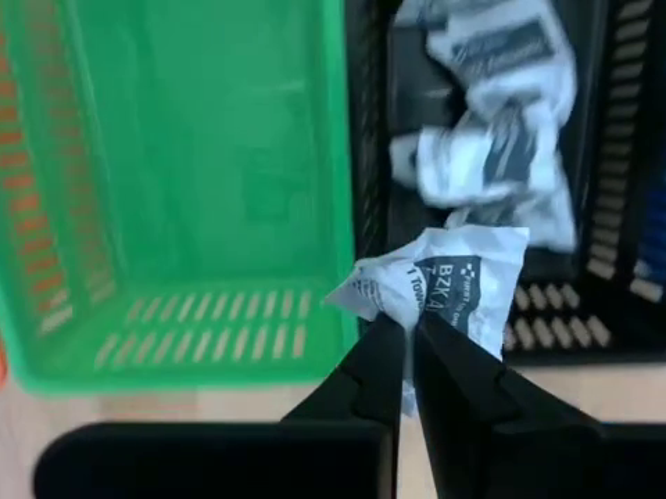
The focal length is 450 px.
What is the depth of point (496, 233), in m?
0.112
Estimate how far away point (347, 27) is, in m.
0.121
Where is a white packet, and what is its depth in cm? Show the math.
Pixel: (504, 49)
Opposite edges: (441, 63), (575, 63)
Span in the image = 575 - 441 = 134 px
Physical span ≈ 4.8 cm
Distance from the camera = focal length * physical span / span in the image = 450 * 4.8 / 134 = 16.1 cm
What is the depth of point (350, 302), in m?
0.107
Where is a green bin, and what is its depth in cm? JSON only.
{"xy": [140, 117], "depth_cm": 17.4}
